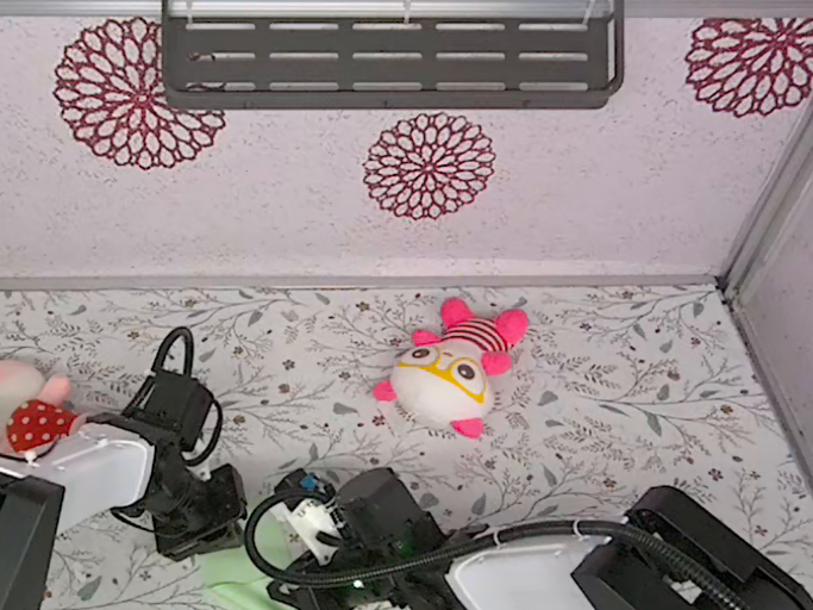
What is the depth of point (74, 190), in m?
1.16
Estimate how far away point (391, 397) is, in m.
1.09
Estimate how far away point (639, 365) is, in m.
1.16
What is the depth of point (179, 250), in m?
1.25
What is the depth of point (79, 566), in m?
0.97
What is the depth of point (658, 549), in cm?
58.0
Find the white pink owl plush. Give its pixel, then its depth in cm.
(445, 380), 103.0 cm
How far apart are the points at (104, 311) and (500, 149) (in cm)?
56.7
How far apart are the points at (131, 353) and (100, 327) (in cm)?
7.0
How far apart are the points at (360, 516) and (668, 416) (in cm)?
51.8
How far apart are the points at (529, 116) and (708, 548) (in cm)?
68.6
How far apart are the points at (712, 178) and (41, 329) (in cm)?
91.0
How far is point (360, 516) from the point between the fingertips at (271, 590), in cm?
20.1
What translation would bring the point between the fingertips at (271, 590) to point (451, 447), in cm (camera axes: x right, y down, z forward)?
21.5, -14.2, 11.8
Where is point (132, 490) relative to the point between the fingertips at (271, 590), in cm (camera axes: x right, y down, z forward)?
-11.1, -13.8, -22.8
